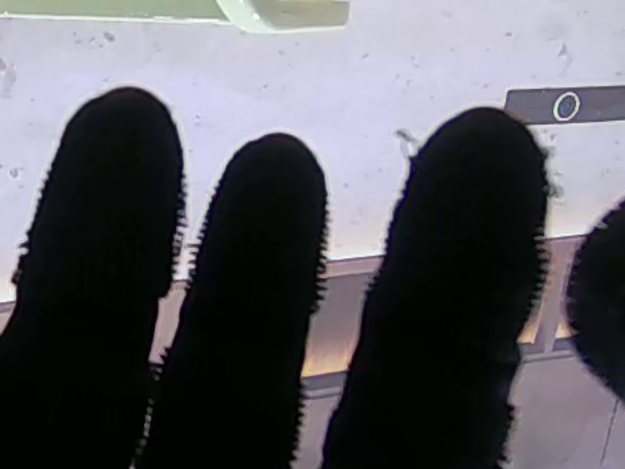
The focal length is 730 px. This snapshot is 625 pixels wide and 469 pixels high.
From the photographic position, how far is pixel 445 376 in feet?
0.316

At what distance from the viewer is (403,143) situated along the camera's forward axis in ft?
2.319

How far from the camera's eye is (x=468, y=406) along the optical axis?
0.097 meters

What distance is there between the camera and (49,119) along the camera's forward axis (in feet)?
1.718

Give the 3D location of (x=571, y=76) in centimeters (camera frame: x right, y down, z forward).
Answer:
(24.9, -15.9, 78.7)

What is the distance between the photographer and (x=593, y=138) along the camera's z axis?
83.0 centimetres

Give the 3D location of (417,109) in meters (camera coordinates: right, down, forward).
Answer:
(0.092, -0.116, 0.703)

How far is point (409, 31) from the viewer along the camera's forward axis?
67.0 centimetres

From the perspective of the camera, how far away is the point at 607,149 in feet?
2.768

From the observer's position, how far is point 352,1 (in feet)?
2.071

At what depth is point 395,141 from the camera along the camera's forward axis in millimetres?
700
